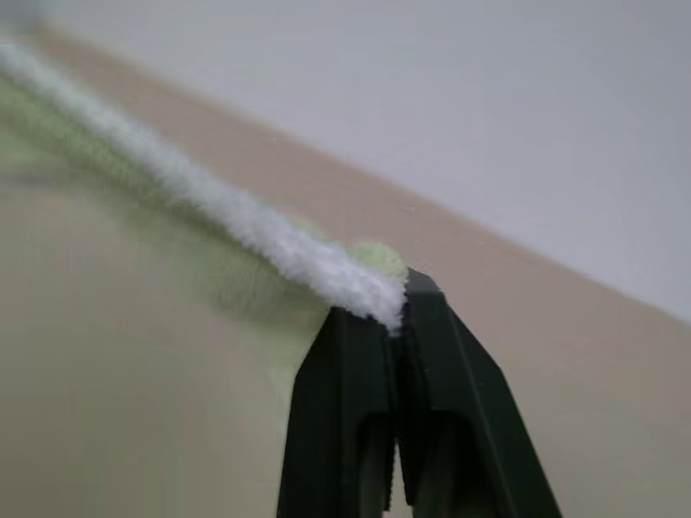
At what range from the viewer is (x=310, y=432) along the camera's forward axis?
2.34 inches

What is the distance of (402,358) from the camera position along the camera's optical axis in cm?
7.0

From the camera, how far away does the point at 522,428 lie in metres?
0.061

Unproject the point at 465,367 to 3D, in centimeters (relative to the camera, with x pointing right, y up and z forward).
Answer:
(1.9, -1.7, 6.5)

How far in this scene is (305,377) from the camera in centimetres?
6.6

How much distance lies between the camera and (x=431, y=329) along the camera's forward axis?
6.9 cm

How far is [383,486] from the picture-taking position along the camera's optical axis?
65 millimetres

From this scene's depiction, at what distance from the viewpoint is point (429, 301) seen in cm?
7.4

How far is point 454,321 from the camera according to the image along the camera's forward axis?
0.071 m

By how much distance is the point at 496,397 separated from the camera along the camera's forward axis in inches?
2.49
